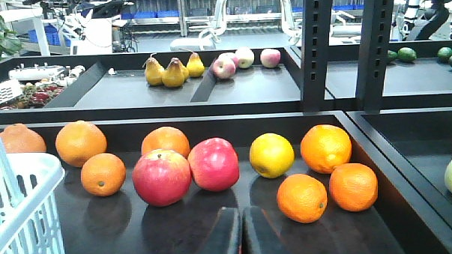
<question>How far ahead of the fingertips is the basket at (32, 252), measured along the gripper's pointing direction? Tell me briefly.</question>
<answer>23.4 centimeters forward.</answer>
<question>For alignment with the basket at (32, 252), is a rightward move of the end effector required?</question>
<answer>no</answer>
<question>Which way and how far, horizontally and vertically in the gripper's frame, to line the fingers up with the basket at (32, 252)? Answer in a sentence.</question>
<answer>You'd move 21.9 centimeters left and 18.0 centimeters down.</answer>
